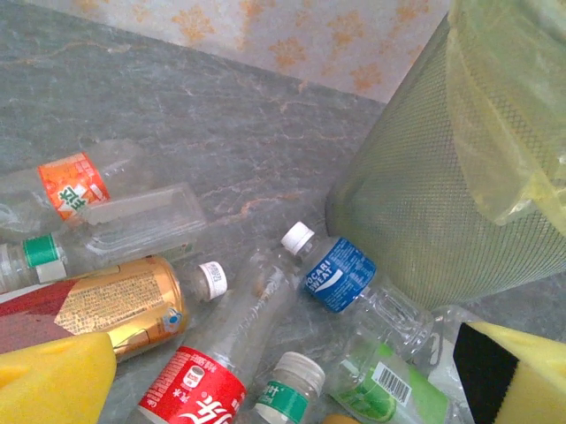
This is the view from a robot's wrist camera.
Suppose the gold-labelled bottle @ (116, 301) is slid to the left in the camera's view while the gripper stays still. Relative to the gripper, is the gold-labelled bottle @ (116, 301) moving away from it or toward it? away from it
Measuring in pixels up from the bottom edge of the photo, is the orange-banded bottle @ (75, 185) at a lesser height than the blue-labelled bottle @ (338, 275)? no
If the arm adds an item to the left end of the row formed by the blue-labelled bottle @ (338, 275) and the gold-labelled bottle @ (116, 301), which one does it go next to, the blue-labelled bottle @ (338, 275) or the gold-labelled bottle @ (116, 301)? the gold-labelled bottle
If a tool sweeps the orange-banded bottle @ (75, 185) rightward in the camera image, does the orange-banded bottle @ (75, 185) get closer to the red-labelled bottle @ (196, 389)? yes
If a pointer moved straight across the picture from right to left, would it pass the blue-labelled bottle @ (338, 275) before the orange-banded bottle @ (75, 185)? yes
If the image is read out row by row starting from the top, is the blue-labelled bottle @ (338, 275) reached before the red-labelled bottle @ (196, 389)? yes
